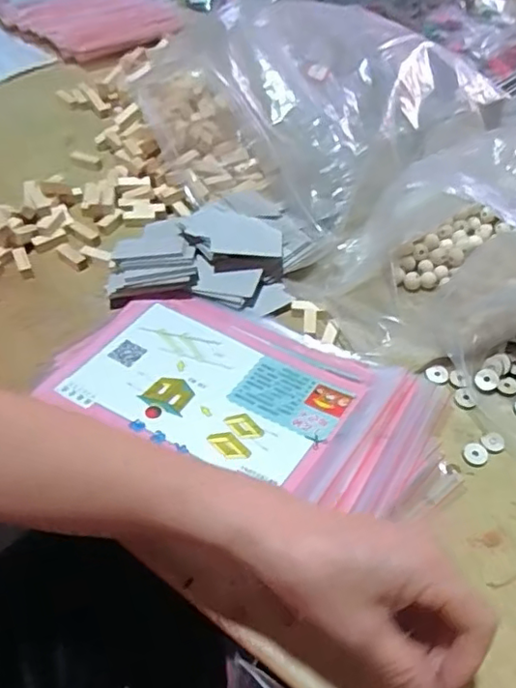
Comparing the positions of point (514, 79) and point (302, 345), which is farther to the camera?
point (514, 79)

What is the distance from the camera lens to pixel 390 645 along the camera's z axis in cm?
26.3

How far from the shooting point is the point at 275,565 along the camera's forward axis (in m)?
0.272

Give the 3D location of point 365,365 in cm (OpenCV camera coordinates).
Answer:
(9.1, 2.1, 47.6)

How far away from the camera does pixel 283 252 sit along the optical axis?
55.8 centimetres

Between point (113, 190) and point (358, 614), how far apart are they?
491 millimetres

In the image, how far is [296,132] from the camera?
54.6cm

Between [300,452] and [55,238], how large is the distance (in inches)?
12.60

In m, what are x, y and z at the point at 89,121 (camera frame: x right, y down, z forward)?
(-0.180, -0.241, 0.757)

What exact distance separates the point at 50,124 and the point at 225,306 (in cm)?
35.6

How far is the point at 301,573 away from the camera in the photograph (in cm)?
26.9

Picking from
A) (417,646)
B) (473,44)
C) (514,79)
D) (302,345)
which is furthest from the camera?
(473,44)

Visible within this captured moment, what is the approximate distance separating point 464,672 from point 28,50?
86.3 centimetres

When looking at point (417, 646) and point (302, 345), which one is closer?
point (417, 646)

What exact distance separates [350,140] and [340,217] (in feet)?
0.228

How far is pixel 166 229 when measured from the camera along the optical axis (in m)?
0.596

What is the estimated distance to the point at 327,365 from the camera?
1.581 feet

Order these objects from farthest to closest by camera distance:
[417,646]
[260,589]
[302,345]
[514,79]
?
1. [514,79]
2. [302,345]
3. [260,589]
4. [417,646]

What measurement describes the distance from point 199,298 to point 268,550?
30.3cm

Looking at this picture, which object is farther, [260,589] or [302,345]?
[302,345]

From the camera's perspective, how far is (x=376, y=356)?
0.473m

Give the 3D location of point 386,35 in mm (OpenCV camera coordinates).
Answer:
(149, -330, 695)

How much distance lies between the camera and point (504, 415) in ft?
1.491
